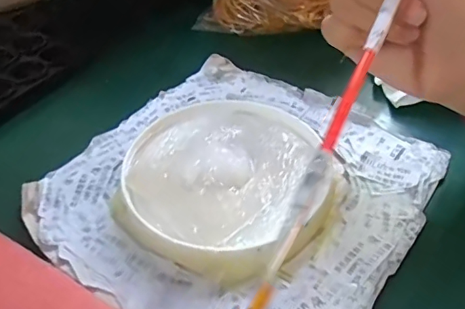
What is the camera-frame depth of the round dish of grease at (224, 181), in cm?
28.2
